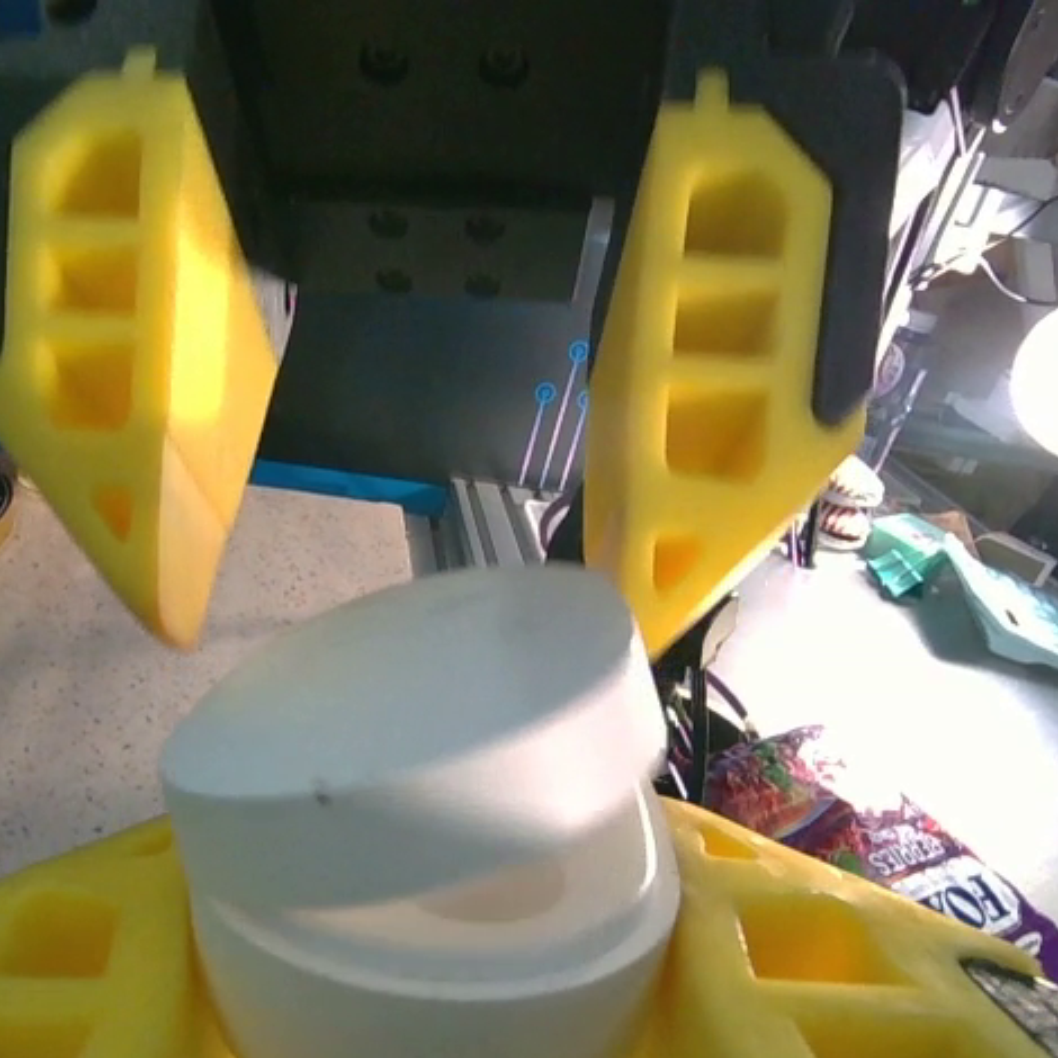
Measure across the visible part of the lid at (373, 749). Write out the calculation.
Actual span ≈ 3.6 cm
Endpoints: (170, 810), (648, 669)
Span in the image = √((648 - 170)² + (810 - 669)²) = 498 px
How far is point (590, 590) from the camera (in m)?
0.078
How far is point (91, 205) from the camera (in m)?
0.103
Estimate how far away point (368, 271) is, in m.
0.153
